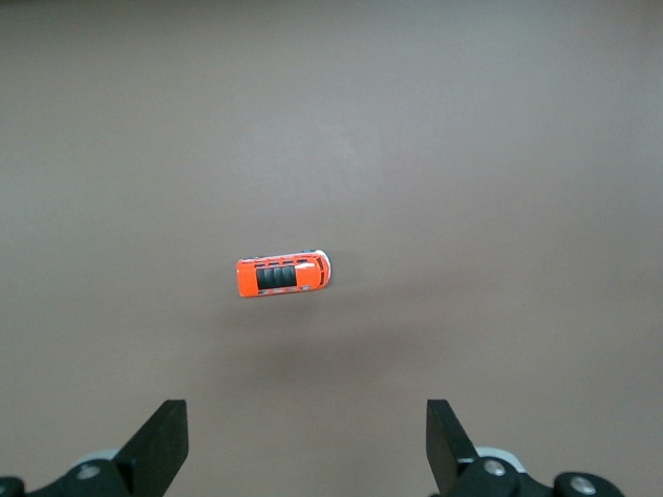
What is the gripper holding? The gripper isn't holding or touching anything.
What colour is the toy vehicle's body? The toy vehicle's body is orange.
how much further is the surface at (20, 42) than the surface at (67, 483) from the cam 0.429 m
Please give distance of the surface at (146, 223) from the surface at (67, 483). 0.504 m
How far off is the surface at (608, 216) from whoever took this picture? 0.558 m
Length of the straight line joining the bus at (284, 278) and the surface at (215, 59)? 0.301 m
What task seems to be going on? Reaching to pick up a toy vehicle
